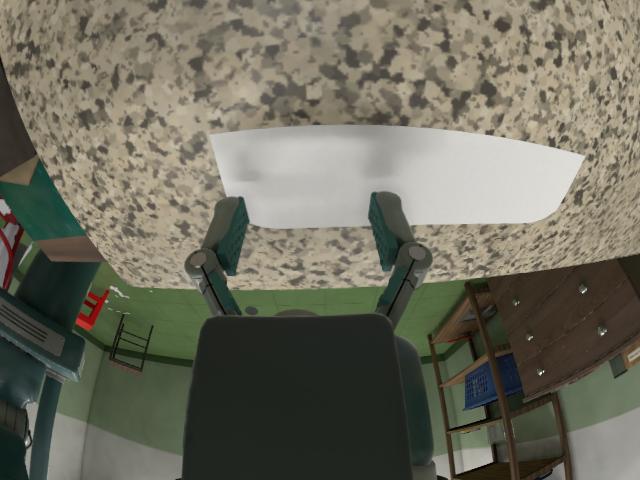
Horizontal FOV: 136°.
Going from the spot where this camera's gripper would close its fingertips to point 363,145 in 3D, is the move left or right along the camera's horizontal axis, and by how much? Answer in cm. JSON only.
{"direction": "right", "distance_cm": 2.6}

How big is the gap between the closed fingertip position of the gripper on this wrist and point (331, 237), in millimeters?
52

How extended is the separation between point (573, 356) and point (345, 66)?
4.124ft

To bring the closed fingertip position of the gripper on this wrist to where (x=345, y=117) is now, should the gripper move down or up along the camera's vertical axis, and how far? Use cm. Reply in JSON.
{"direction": "up", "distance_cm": 4.3}

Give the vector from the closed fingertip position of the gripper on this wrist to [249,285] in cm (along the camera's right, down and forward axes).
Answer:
(-5.1, 4.8, 8.8)

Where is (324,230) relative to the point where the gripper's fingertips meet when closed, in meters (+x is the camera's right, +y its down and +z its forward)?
(0.008, 0.006, 0.045)

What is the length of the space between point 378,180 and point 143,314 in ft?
8.057

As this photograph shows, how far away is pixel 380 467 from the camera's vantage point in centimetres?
2.5

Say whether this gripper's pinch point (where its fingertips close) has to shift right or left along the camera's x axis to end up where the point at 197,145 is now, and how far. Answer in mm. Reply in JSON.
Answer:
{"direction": "left", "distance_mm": 55}

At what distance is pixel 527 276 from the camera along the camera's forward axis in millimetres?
1016

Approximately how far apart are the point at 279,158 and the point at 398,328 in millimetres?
2224

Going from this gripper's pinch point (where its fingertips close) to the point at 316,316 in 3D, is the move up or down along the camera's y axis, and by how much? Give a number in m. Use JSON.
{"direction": "down", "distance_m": 0.024}

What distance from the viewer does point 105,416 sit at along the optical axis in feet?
6.911

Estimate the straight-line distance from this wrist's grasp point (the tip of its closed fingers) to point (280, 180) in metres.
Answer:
0.029

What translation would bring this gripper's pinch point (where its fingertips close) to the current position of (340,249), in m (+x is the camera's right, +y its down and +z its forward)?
(0.019, 0.018, 0.058)

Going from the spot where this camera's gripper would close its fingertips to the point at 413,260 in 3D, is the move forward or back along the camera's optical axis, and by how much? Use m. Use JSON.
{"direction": "back", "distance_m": 0.030}

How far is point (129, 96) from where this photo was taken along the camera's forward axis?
93mm

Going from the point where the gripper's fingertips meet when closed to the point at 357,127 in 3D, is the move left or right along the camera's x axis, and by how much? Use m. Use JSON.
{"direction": "right", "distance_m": 0.023}

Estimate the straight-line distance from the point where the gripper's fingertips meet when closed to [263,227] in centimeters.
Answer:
5.1

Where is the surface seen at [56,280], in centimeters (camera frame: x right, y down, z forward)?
(-55.1, 8.5, 36.7)
